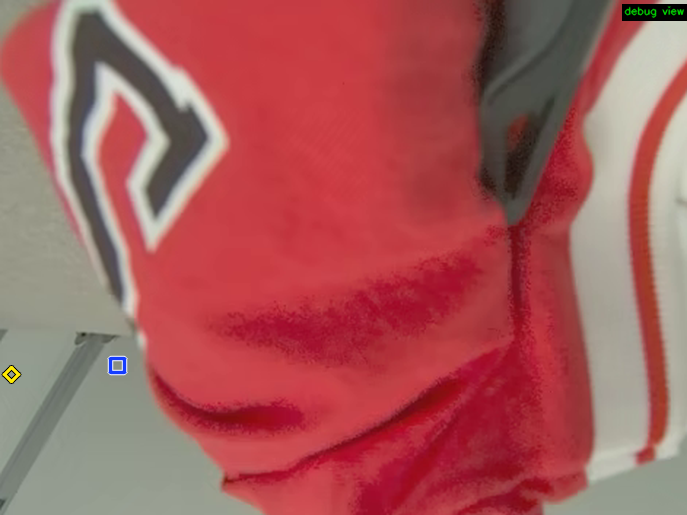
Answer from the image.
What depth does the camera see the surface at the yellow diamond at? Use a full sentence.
The surface at the yellow diamond has a depth from the camera of 107.7 cm.
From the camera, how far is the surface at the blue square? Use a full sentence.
The estimated depth of the surface at the blue square from the camera is 112.0 cm.
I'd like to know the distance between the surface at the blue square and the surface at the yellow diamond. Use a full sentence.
The actual distance between the surface at the blue square and the surface at the yellow diamond is close to 13.6 cm.
